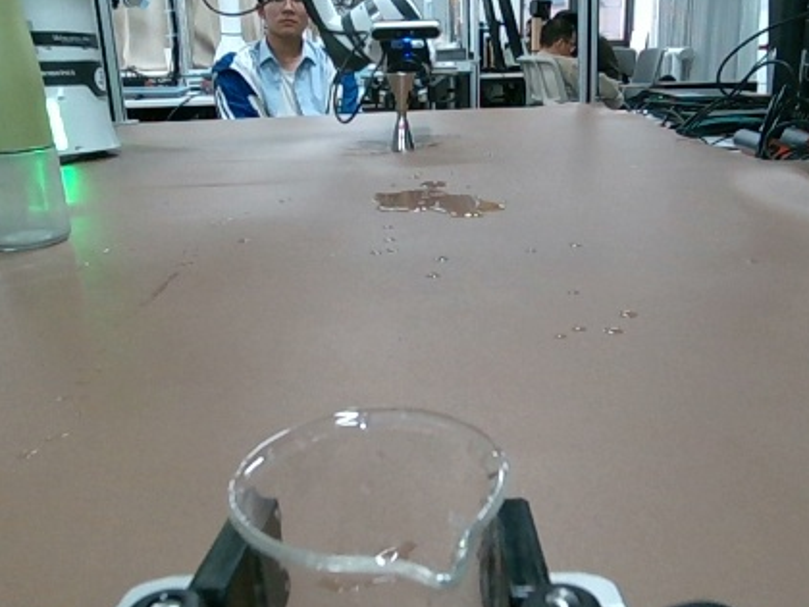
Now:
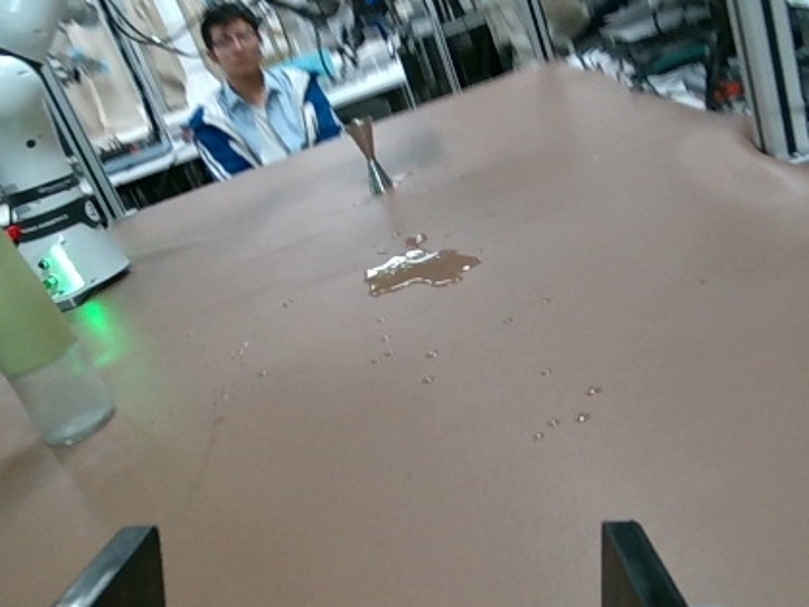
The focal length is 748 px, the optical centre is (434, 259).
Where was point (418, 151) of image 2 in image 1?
[447, 134]
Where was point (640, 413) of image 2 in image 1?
[683, 339]
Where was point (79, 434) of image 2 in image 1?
[22, 245]
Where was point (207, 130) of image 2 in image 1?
[230, 75]
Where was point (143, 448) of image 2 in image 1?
[91, 267]
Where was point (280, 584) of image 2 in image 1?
[223, 393]
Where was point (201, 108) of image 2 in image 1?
[231, 55]
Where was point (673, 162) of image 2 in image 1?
[720, 182]
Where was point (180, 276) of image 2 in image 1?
[170, 166]
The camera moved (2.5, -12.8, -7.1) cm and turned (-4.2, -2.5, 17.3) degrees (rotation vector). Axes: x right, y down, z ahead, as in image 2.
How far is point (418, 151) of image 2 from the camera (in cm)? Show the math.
Match in image 1: (447, 134)
Lens distortion: small
Corrected for the turn = (447, 134) rotated by (4.2, 2.5, -17.3) degrees = (433, 74)
Parallax in y = 74 - 151 = -77 px
Pixels from centre = 74 - 259 = -185 px
Depth = (focal length × move down - pixels from centre × move ahead) / parallax = (748 × (-12.8) - (-185) × (-7.1)) / (-77) = (-9574.4 - 1313.5) / (-77) = -10887.9 / (-77) = 141.4 cm
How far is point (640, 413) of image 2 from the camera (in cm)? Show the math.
Match in image 1: (683, 339)
Lens distortion: small
Corrected for the turn = (683, 339) rotated by (4.2, 2.5, -17.3) degrees = (723, 202)
Parallax in y = 202 - 413 = -211 px
Pixels from centre = 202 - 259 = -57 px
Depth = (focal length × move down - pixels from centre × move ahead) / parallax = (748 × (-12.8) - (-57) × (-7.1)) / (-211) = (-9574.4 - 404.7) / (-211) = -9979.1 / (-211) = 47.3 cm
